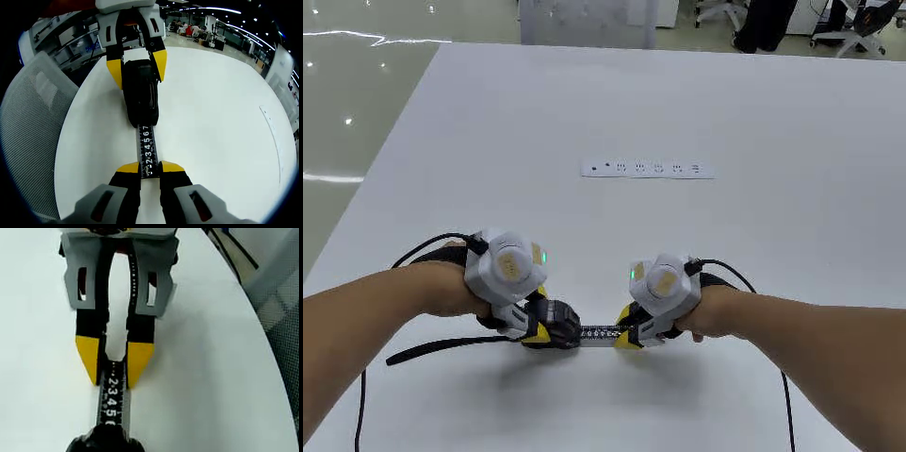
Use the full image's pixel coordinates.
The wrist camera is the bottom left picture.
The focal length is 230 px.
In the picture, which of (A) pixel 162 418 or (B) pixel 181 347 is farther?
(B) pixel 181 347

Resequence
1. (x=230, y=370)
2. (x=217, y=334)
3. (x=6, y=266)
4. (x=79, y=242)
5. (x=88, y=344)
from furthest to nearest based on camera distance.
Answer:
(x=6, y=266)
(x=217, y=334)
(x=230, y=370)
(x=88, y=344)
(x=79, y=242)

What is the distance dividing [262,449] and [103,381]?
0.164 m

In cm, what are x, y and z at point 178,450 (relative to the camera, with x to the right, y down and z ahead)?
(2.6, 9.0, 17.7)

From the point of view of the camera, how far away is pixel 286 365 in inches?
11.57

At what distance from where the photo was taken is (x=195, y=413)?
20.2 cm

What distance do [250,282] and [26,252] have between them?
1.324 ft

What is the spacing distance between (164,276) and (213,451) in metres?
0.149

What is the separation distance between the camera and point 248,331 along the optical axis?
0.287 metres

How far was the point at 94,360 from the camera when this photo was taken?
0.194m

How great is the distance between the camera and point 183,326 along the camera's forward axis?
0.898 ft

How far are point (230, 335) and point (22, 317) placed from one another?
258 mm

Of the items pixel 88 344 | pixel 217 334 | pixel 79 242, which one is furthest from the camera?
pixel 217 334

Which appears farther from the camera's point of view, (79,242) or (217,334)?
(217,334)

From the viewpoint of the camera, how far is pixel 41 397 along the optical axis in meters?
0.193

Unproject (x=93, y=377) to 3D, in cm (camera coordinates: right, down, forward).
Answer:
(-4.9, 3.3, 20.0)

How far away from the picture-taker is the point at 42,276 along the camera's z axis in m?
0.323

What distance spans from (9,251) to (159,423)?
0.435 metres

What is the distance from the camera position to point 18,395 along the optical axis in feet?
0.625

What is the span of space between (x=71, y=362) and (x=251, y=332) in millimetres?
224

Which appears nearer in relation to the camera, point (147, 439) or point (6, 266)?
point (147, 439)

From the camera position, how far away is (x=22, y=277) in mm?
321

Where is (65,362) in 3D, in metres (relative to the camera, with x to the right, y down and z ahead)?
(-0.084, 0.022, 0.221)
